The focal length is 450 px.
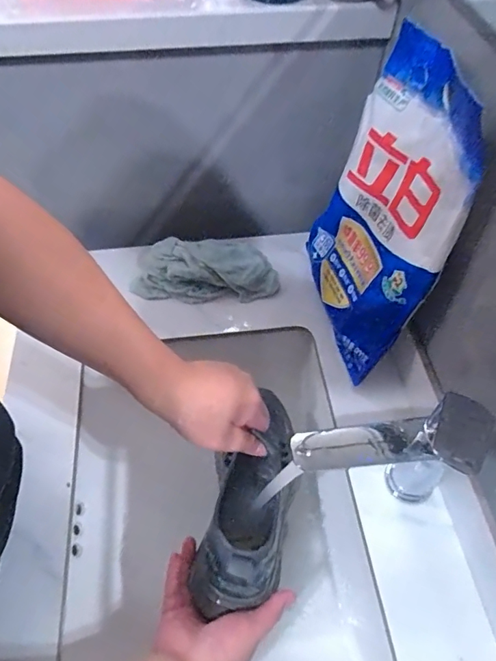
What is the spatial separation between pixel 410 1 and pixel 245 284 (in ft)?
1.143

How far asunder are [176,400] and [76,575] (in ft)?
0.803

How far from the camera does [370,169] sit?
50.6 cm

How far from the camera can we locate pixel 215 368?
0.421 meters

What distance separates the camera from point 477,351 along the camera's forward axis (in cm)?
44.0

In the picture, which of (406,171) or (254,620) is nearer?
(254,620)

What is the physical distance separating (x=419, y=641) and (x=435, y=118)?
0.480 metres

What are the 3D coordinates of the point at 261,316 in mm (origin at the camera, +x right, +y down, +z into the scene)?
(18, -18, 615)

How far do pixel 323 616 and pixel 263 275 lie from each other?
0.424 m

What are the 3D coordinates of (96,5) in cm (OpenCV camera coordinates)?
(-16.2, -34.5, 49.0)

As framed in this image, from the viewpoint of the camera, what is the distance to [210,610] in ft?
1.367

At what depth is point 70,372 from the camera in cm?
57.2

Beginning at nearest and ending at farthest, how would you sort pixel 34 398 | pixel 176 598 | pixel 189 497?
pixel 176 598 < pixel 34 398 < pixel 189 497

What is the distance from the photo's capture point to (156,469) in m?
0.702

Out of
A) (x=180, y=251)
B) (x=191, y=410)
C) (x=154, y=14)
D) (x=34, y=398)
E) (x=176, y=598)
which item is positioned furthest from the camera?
(x=180, y=251)

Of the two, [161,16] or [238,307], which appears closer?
[161,16]

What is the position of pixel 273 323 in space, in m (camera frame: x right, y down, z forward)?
(0.033, -0.008, 0.607)

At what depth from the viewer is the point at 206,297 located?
61.9 centimetres

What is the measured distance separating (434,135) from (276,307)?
27.7cm

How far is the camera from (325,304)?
58.6cm

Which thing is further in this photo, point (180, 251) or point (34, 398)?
point (180, 251)

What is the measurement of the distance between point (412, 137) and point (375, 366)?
0.246 metres

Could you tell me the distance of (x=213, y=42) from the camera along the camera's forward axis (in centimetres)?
48.3
